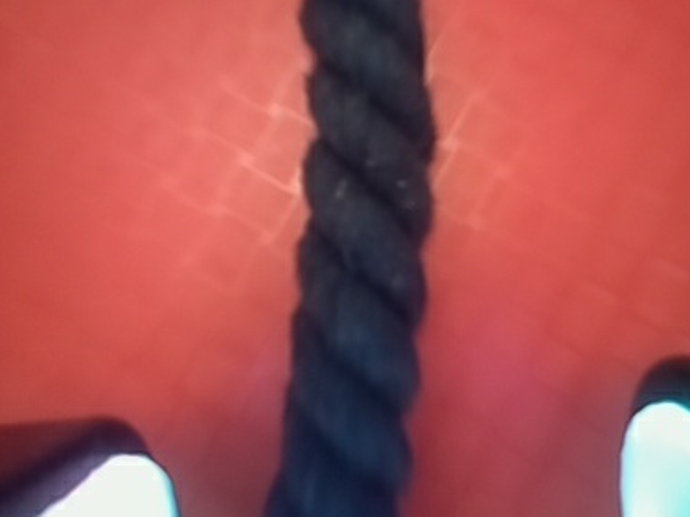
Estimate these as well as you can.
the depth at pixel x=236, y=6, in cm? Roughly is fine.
11 cm
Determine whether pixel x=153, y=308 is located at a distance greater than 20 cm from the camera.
nope
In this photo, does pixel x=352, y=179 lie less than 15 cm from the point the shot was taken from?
yep
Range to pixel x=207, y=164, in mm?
108 mm
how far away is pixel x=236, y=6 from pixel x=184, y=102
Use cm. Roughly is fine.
2 cm
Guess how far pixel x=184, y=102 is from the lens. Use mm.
108 mm
